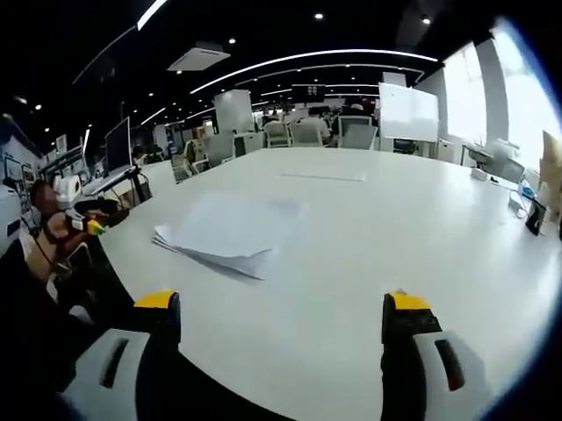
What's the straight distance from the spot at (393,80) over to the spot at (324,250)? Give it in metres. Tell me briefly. Around 6.08 metres.
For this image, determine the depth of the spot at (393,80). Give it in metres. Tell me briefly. Looks like 3.59 metres.
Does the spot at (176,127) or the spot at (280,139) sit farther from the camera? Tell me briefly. My answer is the spot at (176,127).
